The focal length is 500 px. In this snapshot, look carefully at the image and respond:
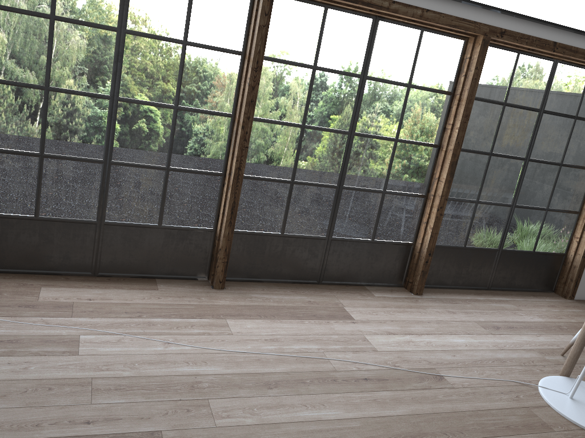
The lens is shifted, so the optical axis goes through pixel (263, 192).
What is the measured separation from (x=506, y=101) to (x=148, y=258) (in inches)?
125

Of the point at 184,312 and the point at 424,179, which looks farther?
the point at 424,179

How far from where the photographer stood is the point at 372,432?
247cm

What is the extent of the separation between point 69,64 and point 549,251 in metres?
4.55

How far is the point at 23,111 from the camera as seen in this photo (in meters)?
3.18

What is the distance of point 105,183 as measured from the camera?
3445mm

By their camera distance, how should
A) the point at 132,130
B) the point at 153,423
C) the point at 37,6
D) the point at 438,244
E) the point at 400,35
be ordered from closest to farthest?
the point at 153,423 < the point at 37,6 < the point at 132,130 < the point at 400,35 < the point at 438,244

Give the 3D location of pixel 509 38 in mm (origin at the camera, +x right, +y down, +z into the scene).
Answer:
(1908, -1195, 3923)

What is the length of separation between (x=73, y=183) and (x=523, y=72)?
3670 mm

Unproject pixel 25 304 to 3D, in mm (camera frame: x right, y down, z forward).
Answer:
(-1440, 685, 3058)

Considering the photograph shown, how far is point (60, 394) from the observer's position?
7.68ft

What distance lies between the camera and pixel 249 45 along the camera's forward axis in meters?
3.42

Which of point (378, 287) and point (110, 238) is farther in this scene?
point (378, 287)

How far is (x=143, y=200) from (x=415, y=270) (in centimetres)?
238

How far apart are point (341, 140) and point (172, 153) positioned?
4.26 feet

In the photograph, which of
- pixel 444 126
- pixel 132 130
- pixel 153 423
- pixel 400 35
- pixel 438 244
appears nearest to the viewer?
pixel 153 423

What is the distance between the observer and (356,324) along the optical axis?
3.59 metres

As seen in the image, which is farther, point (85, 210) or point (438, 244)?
point (438, 244)

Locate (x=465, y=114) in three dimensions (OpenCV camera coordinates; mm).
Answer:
(1594, -615, 3990)

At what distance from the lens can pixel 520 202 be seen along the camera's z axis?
181 inches

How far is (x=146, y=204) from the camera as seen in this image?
141 inches

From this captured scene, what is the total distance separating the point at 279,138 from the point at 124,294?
155 cm

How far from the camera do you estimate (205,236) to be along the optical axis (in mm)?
3770
